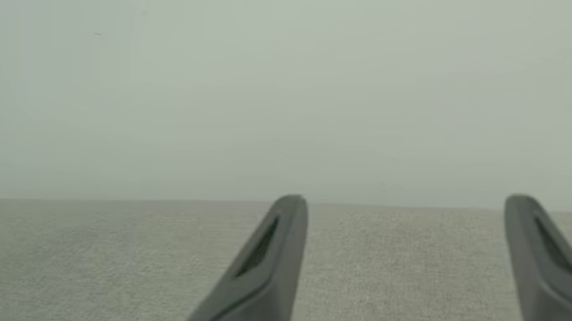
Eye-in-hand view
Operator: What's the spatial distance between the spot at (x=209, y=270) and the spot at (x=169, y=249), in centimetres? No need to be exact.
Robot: 6 cm
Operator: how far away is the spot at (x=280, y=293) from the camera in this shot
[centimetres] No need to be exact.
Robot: 9 cm or so.
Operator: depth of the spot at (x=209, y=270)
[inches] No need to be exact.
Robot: Somewhere near 17 in.
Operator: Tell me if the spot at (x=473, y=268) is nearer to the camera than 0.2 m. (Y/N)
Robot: N
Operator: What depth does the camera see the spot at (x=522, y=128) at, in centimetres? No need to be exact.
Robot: 60 cm, roughly.
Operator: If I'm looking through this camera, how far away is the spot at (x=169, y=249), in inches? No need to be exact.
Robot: 18 in from the camera.
